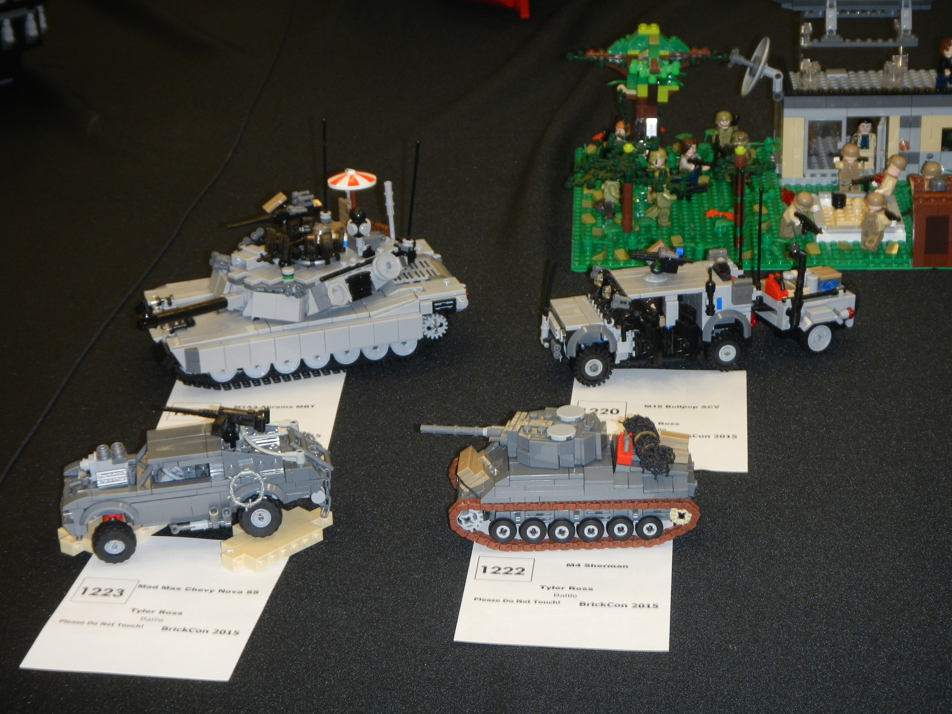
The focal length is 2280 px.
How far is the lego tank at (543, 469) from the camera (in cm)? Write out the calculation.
Edge pixels: (450, 481), (694, 472)
Real span: about 13.6 cm
Span in the image = sqrt((694 - 450)^2 + (481 - 472)^2) = 244 px
Depth = focal length * real span / span in the image = 2280 * 13.6 / 244 = 127.1 cm
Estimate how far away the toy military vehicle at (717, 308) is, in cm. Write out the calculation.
Edge pixels: (540, 338), (855, 294)
Real span: about 20.5 cm
Span in the image = sqrt((855 - 540)^2 + (338 - 294)^2) = 318 px
Depth = focal length * real span / span in the image = 2280 * 20.5 / 318 = 147.0 cm
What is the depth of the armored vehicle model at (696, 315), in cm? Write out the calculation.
Edge pixels: (540, 335), (855, 293)
Real span: about 20.5 cm
Span in the image = sqrt((855 - 540)^2 + (335 - 293)^2) = 318 px
Depth = focal length * real span / span in the image = 2280 * 20.5 / 318 = 147.0 cm
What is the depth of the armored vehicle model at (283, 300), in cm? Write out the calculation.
Edge pixels: (142, 300), (469, 300)
Real span: about 21.3 cm
Span in the image = 469 - 142 = 327 px
Depth = focal length * real span / span in the image = 2280 * 21.3 / 327 = 148.5 cm
